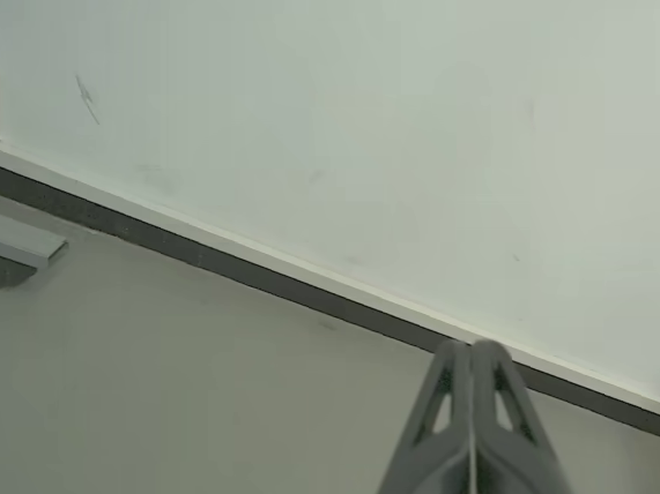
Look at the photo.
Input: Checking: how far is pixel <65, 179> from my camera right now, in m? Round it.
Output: 0.81 m
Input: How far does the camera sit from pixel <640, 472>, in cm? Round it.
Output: 74 cm
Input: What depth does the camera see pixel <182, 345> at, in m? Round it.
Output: 0.73 m
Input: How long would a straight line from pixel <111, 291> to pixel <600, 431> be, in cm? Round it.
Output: 72 cm
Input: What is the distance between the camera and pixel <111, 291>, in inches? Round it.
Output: 31 in
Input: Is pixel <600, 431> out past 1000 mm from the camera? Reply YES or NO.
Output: NO
